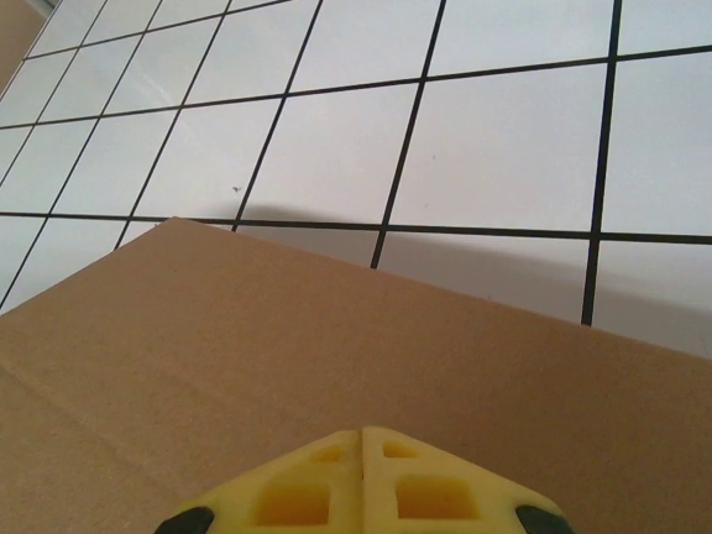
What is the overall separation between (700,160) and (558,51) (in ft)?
0.314

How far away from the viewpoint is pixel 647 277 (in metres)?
0.195

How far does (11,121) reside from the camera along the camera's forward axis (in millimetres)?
499

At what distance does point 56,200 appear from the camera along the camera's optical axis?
40.0cm

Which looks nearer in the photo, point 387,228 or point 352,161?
point 387,228

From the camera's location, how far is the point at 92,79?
0.464m

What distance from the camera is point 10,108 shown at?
51.2cm

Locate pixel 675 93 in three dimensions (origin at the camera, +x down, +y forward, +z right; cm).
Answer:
(-7.9, 22.4, 14.6)

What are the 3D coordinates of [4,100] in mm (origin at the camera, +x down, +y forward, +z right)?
(-182, 528, -384)

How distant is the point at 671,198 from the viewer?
0.205 m

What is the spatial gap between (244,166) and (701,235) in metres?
0.252

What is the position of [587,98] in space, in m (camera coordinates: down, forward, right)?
(-0.083, 0.241, 0.114)

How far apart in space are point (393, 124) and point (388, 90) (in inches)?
1.09

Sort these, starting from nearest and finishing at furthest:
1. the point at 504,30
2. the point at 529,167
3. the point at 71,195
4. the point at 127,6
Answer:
the point at 529,167
the point at 504,30
the point at 71,195
the point at 127,6

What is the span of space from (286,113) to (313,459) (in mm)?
287

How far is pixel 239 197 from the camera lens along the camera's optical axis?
1.021ft

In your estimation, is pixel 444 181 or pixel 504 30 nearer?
pixel 444 181

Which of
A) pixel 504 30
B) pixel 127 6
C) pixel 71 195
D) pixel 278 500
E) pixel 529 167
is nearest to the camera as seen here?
pixel 278 500

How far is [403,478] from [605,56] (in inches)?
10.00

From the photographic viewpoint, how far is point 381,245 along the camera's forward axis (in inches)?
9.93

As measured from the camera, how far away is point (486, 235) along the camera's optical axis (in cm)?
23.1

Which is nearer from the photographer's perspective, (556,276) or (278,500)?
(278,500)

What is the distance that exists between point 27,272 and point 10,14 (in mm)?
422
